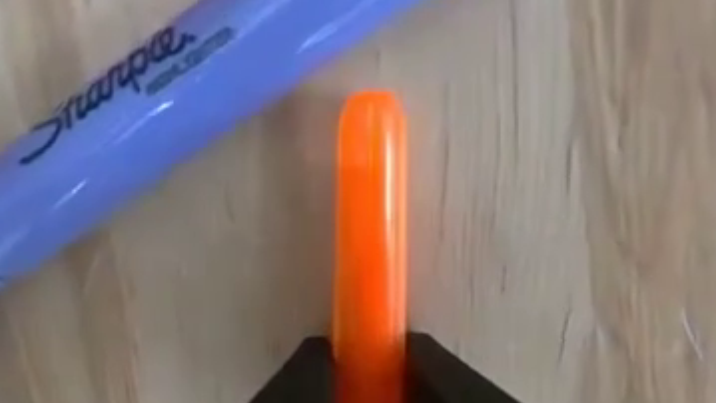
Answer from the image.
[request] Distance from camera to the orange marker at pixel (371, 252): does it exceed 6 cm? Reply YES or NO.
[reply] YES
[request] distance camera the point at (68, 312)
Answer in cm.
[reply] 10.7
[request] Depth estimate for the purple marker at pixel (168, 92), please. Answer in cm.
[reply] 8.9
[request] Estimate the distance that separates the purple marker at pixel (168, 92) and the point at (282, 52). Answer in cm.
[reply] 1.7
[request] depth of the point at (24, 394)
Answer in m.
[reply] 0.109
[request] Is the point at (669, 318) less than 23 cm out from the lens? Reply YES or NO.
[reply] YES
